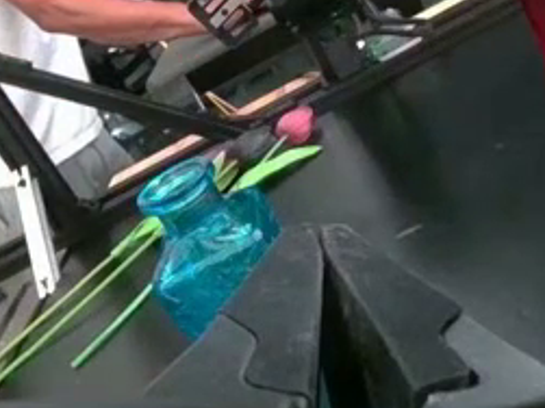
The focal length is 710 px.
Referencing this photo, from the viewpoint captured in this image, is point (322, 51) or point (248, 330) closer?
point (248, 330)

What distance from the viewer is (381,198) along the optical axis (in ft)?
1.738

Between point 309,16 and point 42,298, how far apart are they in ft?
1.281

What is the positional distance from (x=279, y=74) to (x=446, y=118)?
52.8 cm

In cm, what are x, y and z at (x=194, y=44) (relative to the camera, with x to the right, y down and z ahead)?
(-13.8, -28.3, 122.8)

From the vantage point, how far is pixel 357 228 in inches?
20.04

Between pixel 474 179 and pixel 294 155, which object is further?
pixel 294 155

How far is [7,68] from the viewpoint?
0.724m

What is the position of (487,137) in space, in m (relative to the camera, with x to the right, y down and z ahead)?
(0.160, -0.050, 0.526)

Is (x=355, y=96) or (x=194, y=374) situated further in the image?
(x=355, y=96)

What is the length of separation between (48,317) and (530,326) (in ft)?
1.499

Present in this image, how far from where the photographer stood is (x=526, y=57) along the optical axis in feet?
2.010

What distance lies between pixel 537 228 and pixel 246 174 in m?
0.346

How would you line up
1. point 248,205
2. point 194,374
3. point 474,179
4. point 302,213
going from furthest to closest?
1. point 302,213
2. point 474,179
3. point 248,205
4. point 194,374

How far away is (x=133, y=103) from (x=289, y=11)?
7.72 inches

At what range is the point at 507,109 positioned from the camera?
0.551m

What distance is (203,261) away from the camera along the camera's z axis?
381 mm

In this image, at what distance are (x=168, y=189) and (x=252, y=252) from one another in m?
0.057

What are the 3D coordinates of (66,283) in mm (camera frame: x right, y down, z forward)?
(-206, 78, 711)

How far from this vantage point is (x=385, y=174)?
56.1 cm

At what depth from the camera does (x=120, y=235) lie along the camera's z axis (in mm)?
754

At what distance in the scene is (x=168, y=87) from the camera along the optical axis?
1.174 meters

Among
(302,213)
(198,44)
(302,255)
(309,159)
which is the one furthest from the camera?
(198,44)
